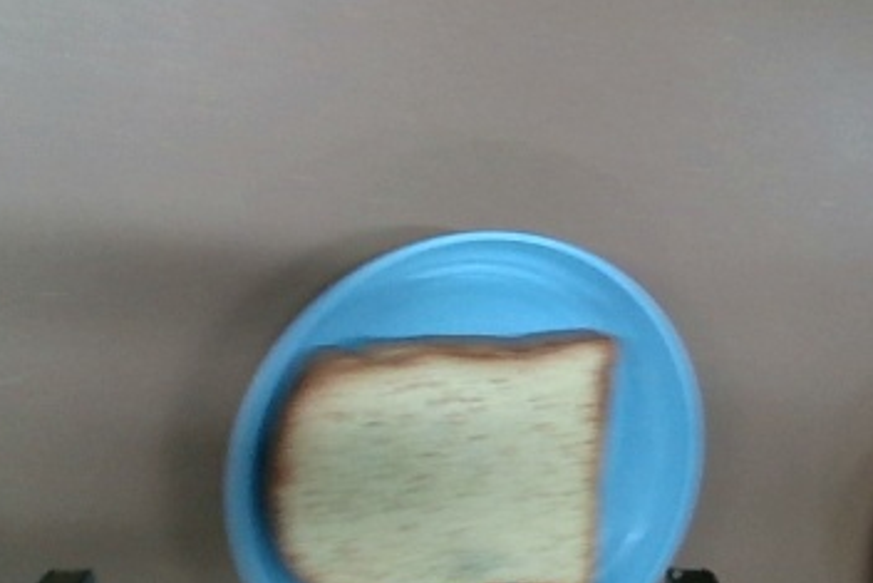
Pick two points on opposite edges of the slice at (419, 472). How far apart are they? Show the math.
True size ≈ 13.8 cm
Edge pixels: (268, 479), (600, 464)
Apparent size = √((600 - 268)² + (479 - 464)²) = 332 px
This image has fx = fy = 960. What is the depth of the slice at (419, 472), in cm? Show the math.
Distance from the camera = focal length · true size / apparent size = 960 · 13.8 / 332 = 39.9 cm
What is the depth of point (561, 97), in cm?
40.8
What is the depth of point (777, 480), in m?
0.466
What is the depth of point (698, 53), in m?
0.425
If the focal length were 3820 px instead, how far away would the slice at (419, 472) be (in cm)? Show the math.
Distance from the camera = focal length · true size / apparent size = 3820 · 13.8 / 332 = 158.8 cm
